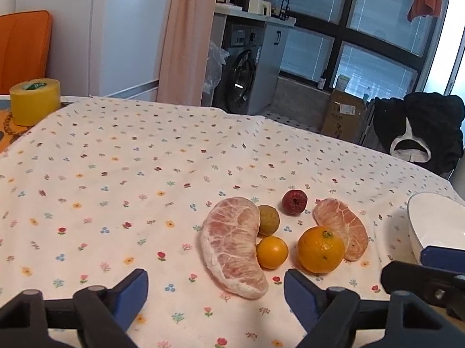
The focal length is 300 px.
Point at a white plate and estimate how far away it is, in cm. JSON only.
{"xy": [438, 220], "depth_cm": 29.7}
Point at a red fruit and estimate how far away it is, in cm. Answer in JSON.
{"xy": [295, 200], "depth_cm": 28.2}
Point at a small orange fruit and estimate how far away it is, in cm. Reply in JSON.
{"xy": [320, 247], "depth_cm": 21.6}
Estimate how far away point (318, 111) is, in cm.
253.0
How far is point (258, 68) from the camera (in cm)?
201.5
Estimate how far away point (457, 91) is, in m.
1.266
